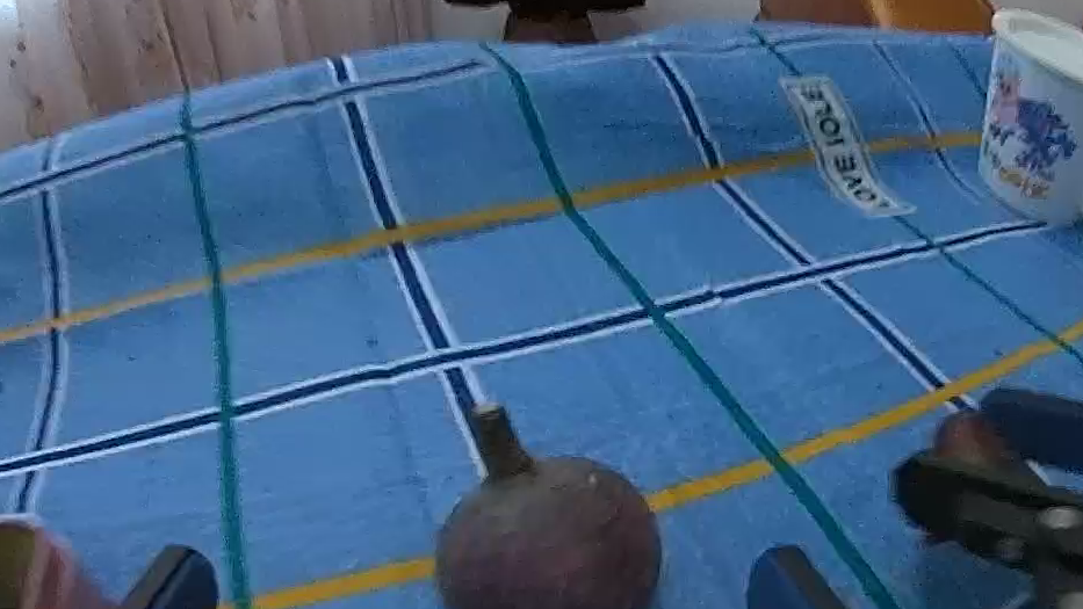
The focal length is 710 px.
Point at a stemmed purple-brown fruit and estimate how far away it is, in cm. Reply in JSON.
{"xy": [549, 570], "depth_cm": 13.3}
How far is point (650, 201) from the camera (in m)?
0.308
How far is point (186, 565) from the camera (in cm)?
10.3
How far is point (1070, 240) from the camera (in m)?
0.275
